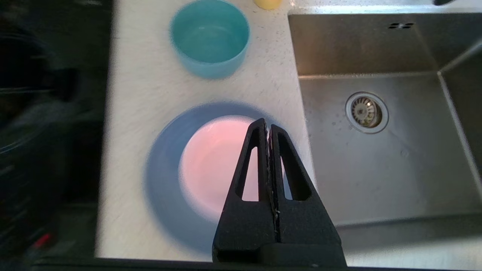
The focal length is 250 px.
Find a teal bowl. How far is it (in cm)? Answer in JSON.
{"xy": [209, 26], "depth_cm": 38.1}
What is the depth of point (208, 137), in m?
0.301
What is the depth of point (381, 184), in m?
0.557
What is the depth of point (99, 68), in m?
0.345
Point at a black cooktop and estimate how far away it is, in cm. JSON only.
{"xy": [54, 30], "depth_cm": 35.6}
